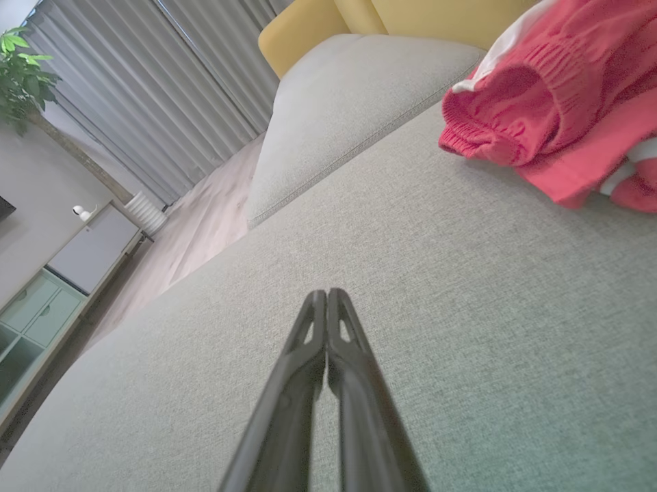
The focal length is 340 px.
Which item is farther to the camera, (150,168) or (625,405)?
(150,168)

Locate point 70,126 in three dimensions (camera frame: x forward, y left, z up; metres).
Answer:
(3.424, 2.634, 1.227)

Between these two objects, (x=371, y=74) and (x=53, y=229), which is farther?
(x=53, y=229)

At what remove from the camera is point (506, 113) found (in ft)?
0.713

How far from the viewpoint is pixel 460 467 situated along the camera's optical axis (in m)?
0.135

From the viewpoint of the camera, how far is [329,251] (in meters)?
0.289

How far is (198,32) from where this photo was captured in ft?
10.605

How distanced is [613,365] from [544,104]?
0.459 ft

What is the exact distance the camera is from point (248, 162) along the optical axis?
117.82 inches

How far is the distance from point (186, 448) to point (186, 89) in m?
3.914

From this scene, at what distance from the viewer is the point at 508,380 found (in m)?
0.146

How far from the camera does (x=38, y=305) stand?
6.294 feet

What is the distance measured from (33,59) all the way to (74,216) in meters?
1.311

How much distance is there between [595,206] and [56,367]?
279.2 cm

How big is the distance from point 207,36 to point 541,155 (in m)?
3.811

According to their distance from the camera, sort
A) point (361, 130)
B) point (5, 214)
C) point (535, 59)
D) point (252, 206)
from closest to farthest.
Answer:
point (535, 59)
point (361, 130)
point (252, 206)
point (5, 214)

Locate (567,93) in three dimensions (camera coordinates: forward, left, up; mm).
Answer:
(160, -111, 71)

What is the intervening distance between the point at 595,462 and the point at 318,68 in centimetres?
157.1

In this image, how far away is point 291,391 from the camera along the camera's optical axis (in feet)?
0.220

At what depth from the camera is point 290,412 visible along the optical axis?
6.3 centimetres

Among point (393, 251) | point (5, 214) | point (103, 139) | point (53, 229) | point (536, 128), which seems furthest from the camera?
point (103, 139)

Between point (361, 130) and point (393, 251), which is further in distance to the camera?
point (361, 130)

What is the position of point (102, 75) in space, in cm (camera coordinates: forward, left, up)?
(335.6, 222.5, 168.6)
